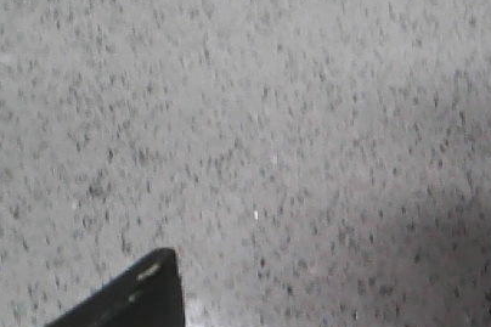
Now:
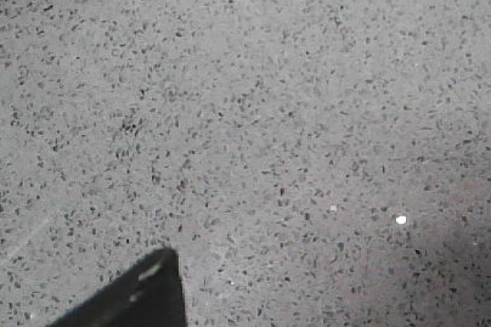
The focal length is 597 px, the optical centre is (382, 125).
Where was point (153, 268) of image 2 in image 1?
on the gripper
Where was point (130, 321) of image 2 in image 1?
on the gripper
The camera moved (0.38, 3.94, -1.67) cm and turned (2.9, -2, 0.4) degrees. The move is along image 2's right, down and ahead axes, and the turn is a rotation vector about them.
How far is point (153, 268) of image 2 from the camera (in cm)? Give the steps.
Same point in image 1: it moves with the camera, so can't triangulate
Depth ≈ 10.3 cm
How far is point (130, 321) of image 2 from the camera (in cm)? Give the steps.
Same point in image 1: it moves with the camera, so can't triangulate
Depth ≈ 9.3 cm
